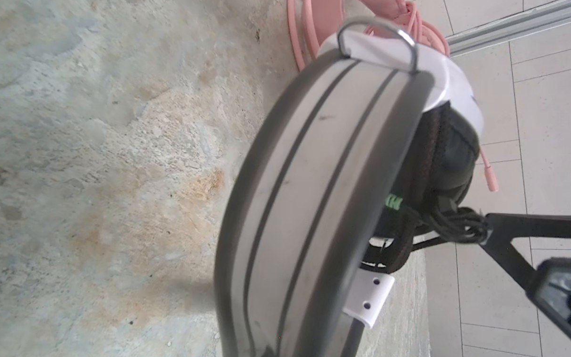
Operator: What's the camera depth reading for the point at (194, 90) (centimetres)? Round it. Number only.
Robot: 19
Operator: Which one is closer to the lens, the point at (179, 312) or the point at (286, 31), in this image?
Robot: point at (179, 312)
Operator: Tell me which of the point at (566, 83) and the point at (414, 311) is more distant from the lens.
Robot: point at (566, 83)
